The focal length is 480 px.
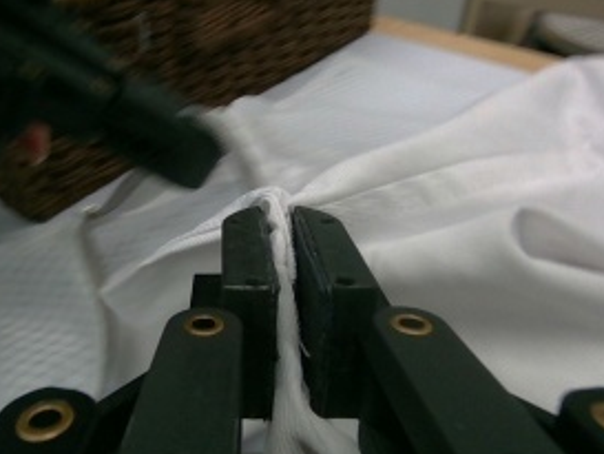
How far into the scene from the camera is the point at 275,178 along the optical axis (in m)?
0.291

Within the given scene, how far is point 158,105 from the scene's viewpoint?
0.477 ft

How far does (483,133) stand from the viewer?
1.073 feet

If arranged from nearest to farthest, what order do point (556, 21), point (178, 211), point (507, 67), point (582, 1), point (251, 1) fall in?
point (178, 211) → point (251, 1) → point (507, 67) → point (582, 1) → point (556, 21)

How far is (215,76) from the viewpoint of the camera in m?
0.336

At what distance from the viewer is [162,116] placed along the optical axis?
0.146m

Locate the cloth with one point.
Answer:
(279, 211)

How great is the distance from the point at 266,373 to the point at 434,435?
0.106 ft

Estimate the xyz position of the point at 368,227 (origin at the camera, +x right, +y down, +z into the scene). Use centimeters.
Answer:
(3.2, 0.0, 24.9)

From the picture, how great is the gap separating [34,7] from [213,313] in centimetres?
13.2

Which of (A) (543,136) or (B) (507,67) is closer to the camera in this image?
(A) (543,136)

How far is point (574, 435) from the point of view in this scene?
60mm

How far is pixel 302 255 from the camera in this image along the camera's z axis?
0.091 meters

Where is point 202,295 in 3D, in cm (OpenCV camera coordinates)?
(-1.8, 1.2, 8.5)

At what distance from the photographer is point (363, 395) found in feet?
0.254

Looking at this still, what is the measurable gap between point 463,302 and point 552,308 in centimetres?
4.0
